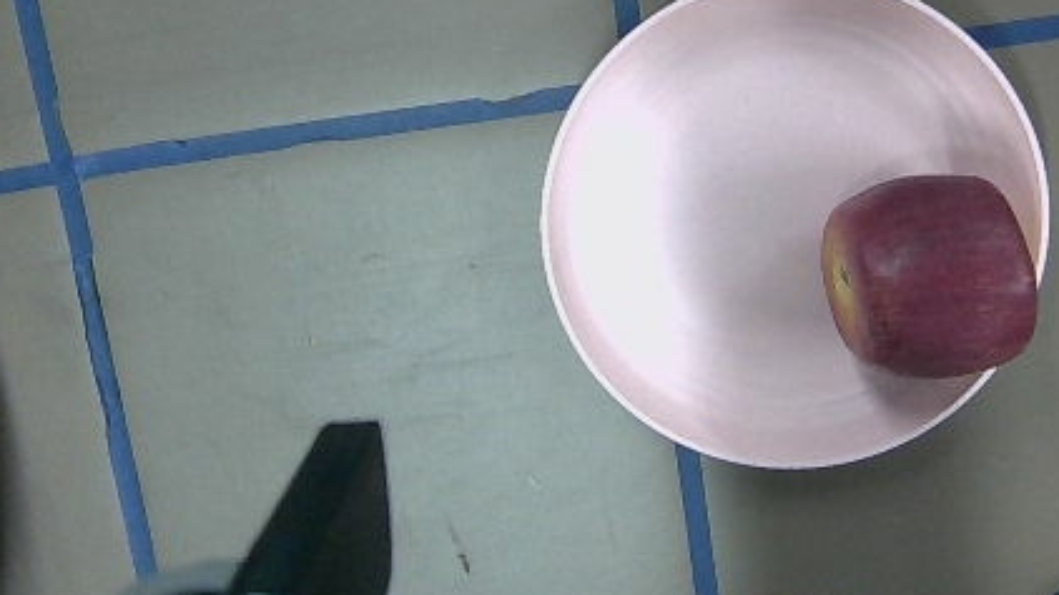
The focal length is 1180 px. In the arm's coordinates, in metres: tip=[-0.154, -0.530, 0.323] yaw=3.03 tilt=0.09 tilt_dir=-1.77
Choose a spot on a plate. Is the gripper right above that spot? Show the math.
Plate: at (683, 219)
Spot straight below the gripper: (694, 172)
Error right in the picture ≈ -0.005 m
Error up in the picture ≈ -0.020 m
Picture right, in the arm's axes = (cos(yaw), sin(yaw)) = (cos(3.03), sin(3.03)) = (-0.994, 0.111)
Picture up, in the arm's axes = (-sin(yaw), cos(yaw)) = (-0.111, -0.994)
Move = error right × picture right + error up × picture up = -0.005 × (-0.994, 0.111) + (-0.020) × (-0.111, -0.994) = (0.007, 0.019) m
New position = tip + move = (-0.154, -0.530) + (0.007, 0.019) = (-0.147, -0.511) m
Distance to move = √(0.007² + 0.019²) = 0.02025 m
Lined up (within 0.02 m)? 0.02025 ≥ 0.02, so no
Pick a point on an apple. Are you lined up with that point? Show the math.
Apple: at (929, 277)
Spot straight below the gripper: (694, 172)
Error right in the picture ≈ 0.080 m
Error up in the picture ≈ -0.029 m
Picture right, in the arm's axes = (cos(yaw), sin(yaw)) = (cos(3.03), sin(3.03)) = (-0.994, 0.111)
Picture up, in the arm's axes = (-sin(yaw), cos(yaw)) = (-0.111, -0.994)
Move = error right × picture right + error up × picture up = 0.080 × (-0.994, 0.111) + (-0.029) × (-0.111, -0.994) = (-0.076, 0.038) m
New position = tip + move = (-0.154, -0.530) + (-0.076, 0.038) = (-0.230, -0.492) m
Distance to move = √((-0.076)² + 0.038²) = 0.085 m
Lined up (within 0.02 m)? 0.085 ≥ 0.02, so no
